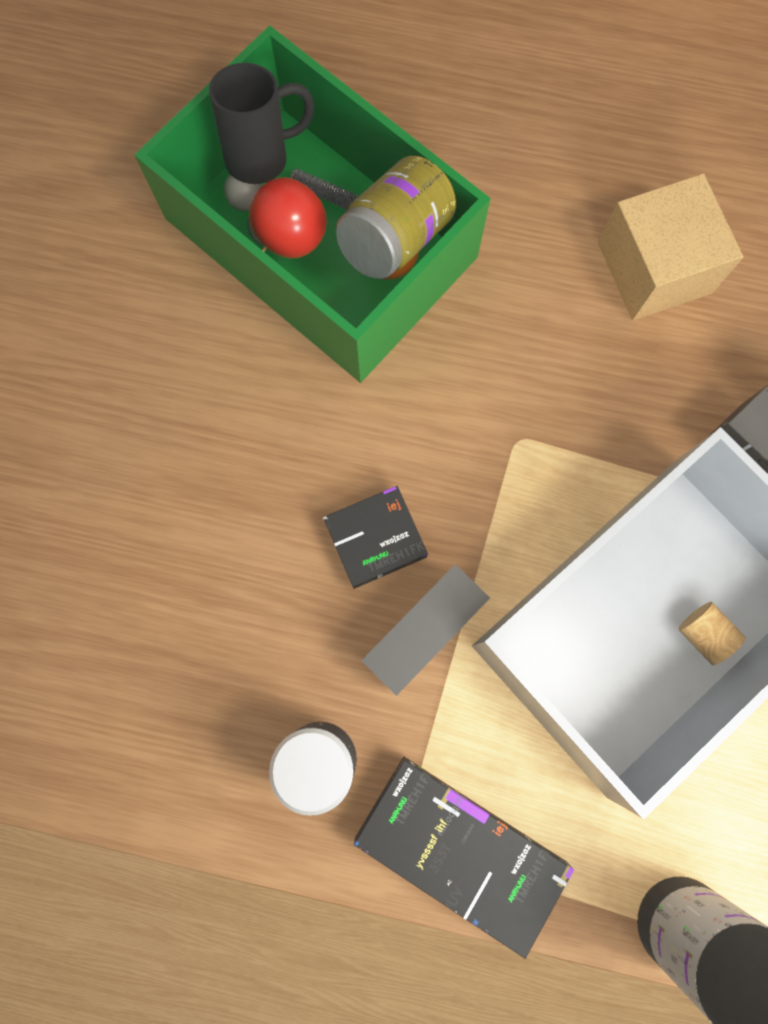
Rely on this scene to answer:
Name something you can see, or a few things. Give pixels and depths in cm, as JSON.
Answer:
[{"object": "can", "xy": [313, 768], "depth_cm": 72.8}, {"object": "cylinder", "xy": [712, 633], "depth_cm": 81.2}]

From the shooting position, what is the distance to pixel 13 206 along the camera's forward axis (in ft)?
3.13

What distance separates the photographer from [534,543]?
875 mm

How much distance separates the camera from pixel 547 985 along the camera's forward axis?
63.62 inches

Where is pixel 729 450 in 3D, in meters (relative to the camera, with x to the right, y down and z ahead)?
(0.323, -0.058, 0.775)

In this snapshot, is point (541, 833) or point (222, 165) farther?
point (222, 165)

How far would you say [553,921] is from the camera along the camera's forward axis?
2.645 ft

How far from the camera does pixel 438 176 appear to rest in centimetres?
80.8

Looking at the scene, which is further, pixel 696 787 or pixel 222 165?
pixel 222 165

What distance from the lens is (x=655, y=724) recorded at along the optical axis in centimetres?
83.7

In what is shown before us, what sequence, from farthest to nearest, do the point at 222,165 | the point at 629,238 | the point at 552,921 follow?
the point at 222,165, the point at 629,238, the point at 552,921

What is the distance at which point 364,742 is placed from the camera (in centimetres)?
83.9

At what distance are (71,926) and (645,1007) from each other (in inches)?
44.73

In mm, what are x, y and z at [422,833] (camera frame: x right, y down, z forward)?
(36, 304, 783)

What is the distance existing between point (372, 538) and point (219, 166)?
0.47m

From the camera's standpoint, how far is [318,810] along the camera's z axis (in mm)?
722

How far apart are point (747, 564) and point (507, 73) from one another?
0.63m

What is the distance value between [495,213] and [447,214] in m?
0.15
